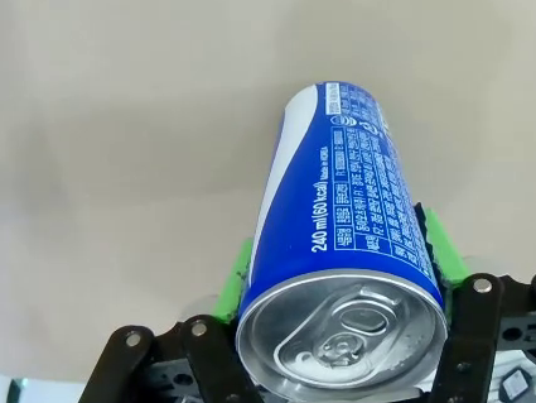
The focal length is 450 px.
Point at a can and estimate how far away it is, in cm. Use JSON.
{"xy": [343, 316], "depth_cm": 10.2}
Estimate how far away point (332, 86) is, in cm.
20.0
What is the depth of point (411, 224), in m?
0.122
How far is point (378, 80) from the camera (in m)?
0.214
